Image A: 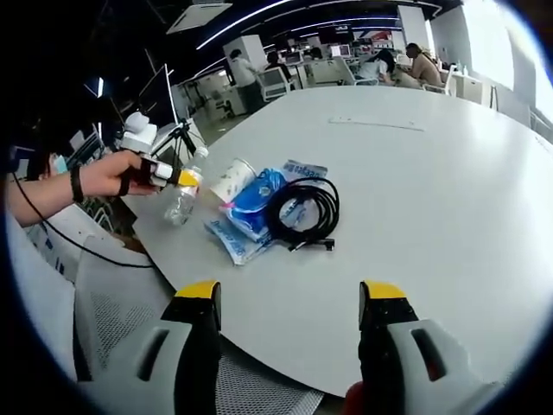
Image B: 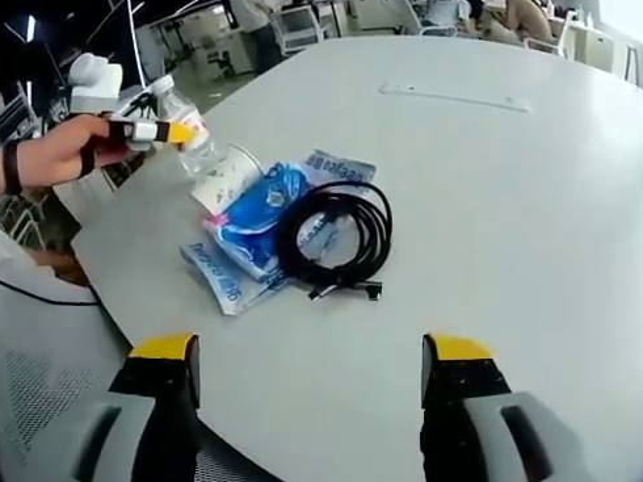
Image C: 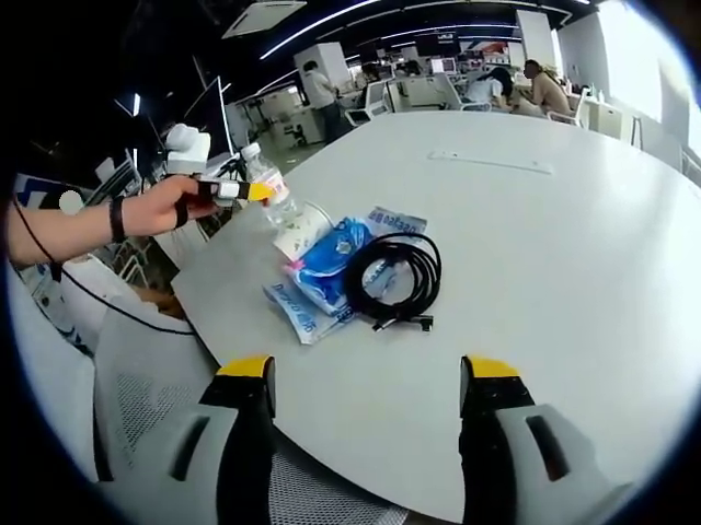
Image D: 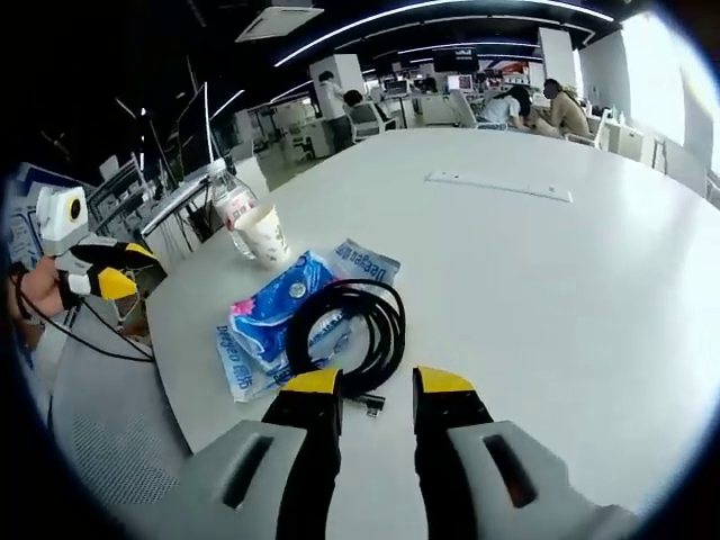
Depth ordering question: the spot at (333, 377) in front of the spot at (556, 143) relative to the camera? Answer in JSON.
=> {"value": true}
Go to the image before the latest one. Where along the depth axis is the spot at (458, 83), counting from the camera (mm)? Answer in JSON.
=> {"value_mm": 2154}
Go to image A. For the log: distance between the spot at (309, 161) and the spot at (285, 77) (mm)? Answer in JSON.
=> {"value_mm": 2829}
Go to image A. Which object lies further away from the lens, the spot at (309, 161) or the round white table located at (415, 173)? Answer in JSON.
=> {"value": "spot at (309, 161)"}
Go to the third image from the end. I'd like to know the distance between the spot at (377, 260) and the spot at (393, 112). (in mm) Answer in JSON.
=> {"value_mm": 299}
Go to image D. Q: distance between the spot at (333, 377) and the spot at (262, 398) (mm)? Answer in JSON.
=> {"value_mm": 143}
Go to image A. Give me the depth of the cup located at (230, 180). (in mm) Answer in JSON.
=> {"value_mm": 319}
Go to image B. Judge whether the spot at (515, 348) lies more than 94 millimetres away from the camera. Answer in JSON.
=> {"value": true}
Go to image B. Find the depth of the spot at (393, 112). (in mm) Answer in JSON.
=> {"value_mm": 413}
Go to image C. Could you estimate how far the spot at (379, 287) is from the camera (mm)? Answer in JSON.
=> {"value_mm": 260}
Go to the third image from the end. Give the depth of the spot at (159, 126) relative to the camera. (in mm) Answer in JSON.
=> {"value_mm": 280}
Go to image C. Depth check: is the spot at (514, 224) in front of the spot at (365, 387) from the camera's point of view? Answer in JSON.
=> {"value": false}
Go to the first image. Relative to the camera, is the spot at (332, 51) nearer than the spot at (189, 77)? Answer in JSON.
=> {"value": true}
